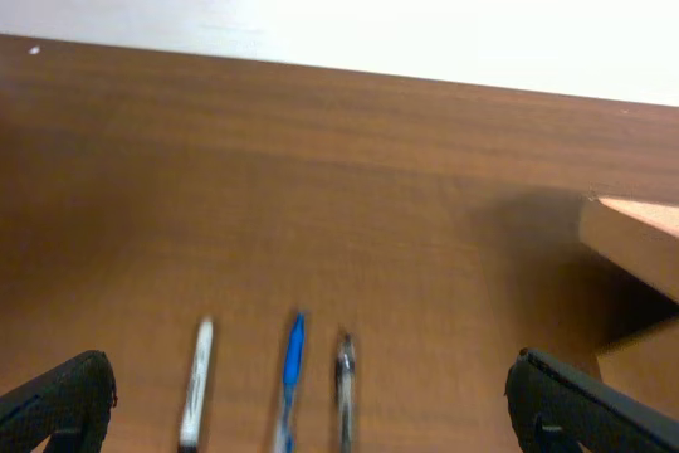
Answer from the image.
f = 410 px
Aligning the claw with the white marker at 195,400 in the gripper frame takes 0.087 metres left and 0.167 metres down.
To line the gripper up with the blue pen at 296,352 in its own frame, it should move 0.016 metres left and 0.150 metres down.
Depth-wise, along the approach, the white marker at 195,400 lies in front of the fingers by 0.136 metres.
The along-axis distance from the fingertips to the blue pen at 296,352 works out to 0.166 metres.
